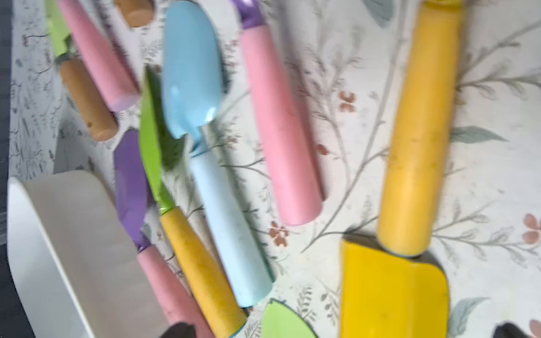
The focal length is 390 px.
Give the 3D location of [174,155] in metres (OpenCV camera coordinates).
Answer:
(-0.077, -0.013, 0.351)

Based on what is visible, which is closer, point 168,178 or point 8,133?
point 168,178

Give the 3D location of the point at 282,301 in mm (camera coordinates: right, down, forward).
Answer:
(11, 88, 294)

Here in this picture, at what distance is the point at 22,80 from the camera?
24.17 inches

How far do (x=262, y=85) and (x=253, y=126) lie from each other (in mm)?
64

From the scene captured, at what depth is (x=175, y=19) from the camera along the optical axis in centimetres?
27.8

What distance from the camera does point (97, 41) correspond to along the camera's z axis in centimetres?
35.8

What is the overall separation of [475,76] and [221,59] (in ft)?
0.565

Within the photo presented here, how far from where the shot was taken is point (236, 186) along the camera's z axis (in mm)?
296

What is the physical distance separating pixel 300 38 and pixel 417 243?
116 millimetres

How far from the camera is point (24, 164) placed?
73.5cm

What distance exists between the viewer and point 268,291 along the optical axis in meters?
0.283

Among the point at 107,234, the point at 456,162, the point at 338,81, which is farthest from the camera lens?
the point at 107,234

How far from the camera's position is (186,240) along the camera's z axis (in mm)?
324

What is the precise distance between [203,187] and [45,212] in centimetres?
22.3

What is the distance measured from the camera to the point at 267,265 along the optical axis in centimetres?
29.4

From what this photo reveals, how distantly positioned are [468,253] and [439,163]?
0.050 meters

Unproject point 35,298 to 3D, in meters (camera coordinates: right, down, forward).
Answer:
(-0.300, 0.154, 0.603)

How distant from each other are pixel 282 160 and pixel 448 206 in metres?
0.087

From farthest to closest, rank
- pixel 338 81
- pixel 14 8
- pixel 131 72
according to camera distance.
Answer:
1. pixel 14 8
2. pixel 131 72
3. pixel 338 81

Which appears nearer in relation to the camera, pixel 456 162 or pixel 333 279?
pixel 456 162

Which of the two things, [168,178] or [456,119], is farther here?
[168,178]

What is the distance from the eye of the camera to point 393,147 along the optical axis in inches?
6.09
